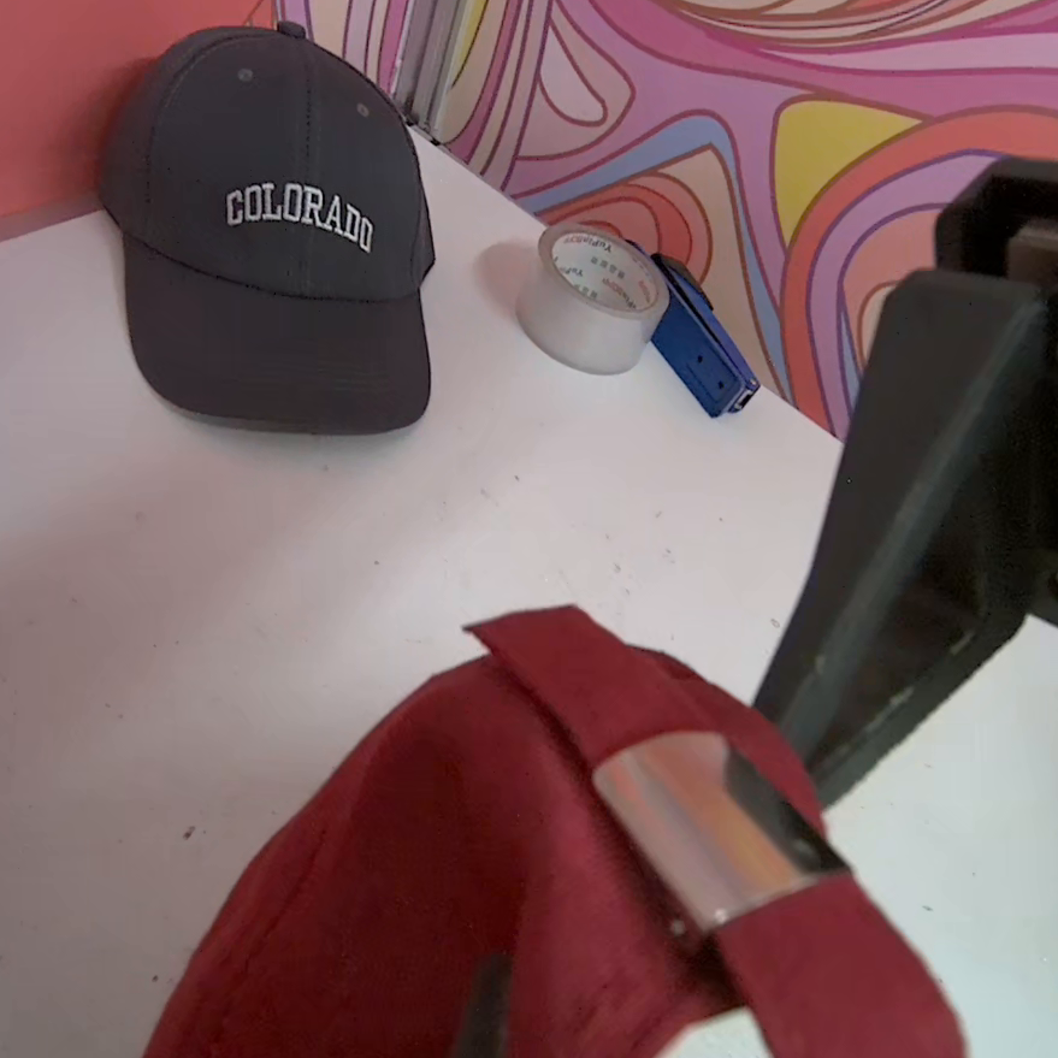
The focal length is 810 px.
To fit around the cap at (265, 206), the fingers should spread 172mm.
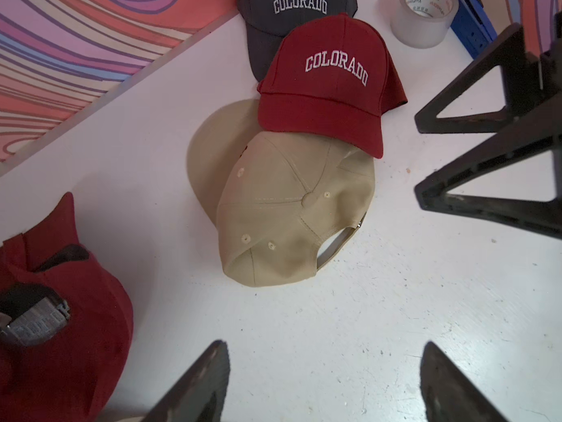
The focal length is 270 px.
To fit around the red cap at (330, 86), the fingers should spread 195mm.
